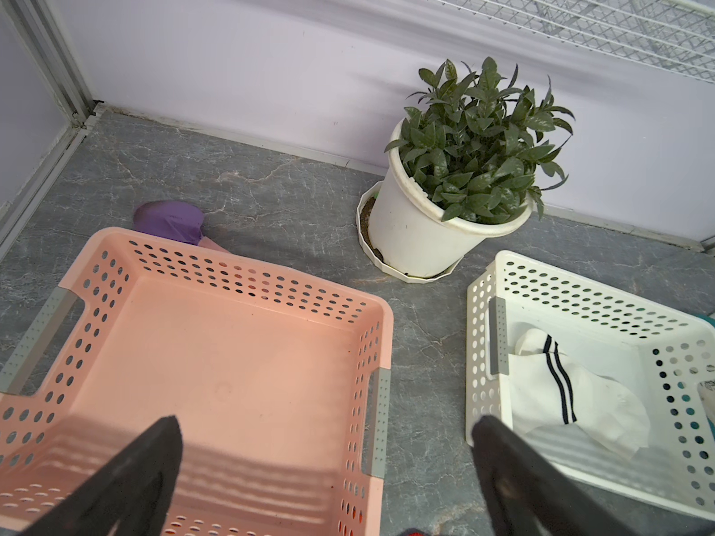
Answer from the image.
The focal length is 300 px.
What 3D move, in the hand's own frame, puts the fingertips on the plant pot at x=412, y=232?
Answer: 4.2 in to the right, 1.5 in down, 10.2 in forward
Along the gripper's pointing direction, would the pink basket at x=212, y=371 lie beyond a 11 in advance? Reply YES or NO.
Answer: NO
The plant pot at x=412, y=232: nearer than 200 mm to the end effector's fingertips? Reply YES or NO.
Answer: NO
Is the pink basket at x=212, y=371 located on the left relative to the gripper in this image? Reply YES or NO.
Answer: YES
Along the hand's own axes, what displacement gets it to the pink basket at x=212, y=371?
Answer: 4.5 in to the left, 6.1 in down, 7.0 in forward
